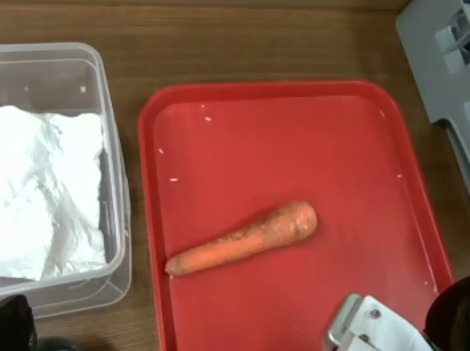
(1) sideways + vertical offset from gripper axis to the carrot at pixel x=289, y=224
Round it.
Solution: The sideways and vertical offset from the gripper's axis to the carrot at pixel x=289, y=224 is 4 cm to the right and 15 cm down.
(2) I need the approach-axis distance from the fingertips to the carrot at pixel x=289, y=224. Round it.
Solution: The forward offset of the carrot at pixel x=289, y=224 from the gripper's fingertips along the gripper's pointing direction is 26 cm.
